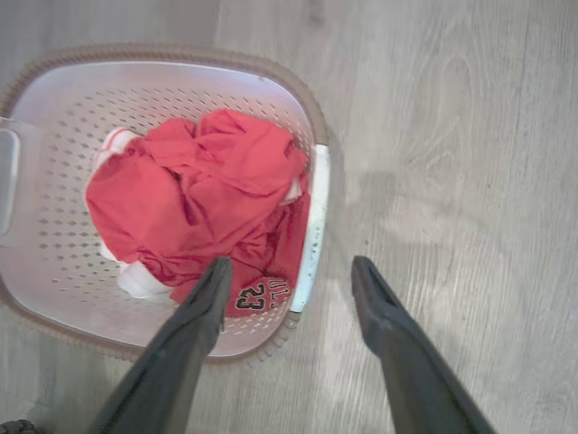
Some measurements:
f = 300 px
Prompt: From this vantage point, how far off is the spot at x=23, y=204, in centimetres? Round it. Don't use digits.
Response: twenty-seven centimetres

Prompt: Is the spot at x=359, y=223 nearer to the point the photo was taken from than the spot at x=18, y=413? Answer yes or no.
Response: yes

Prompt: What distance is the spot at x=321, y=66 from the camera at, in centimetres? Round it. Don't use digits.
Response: thirty-five centimetres

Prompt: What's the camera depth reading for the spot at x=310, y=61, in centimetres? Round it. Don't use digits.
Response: thirty-six centimetres

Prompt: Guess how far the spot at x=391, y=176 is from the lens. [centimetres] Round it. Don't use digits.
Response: thirty-four centimetres

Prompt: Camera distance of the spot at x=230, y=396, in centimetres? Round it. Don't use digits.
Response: thirty-six centimetres

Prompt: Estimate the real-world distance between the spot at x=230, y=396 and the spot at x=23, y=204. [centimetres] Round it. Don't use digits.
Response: thirty-one centimetres

